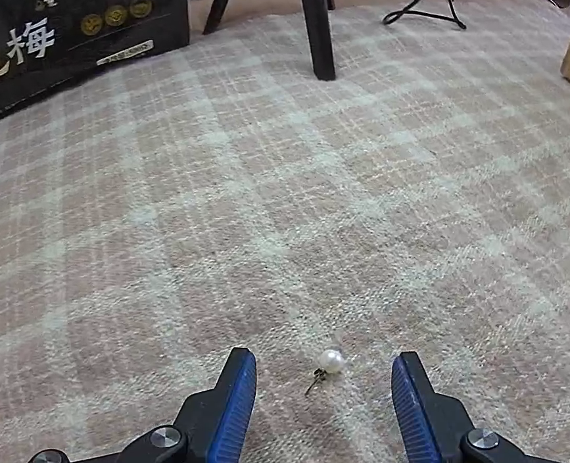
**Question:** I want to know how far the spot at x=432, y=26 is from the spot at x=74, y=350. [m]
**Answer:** 0.372 m

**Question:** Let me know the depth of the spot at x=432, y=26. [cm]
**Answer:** 32.6 cm

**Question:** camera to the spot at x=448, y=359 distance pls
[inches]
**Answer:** 5.3 in

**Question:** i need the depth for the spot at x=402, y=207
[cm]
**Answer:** 18.3 cm

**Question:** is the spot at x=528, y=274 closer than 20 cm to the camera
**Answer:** yes

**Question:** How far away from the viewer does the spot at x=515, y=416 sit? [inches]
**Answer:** 4.7 in

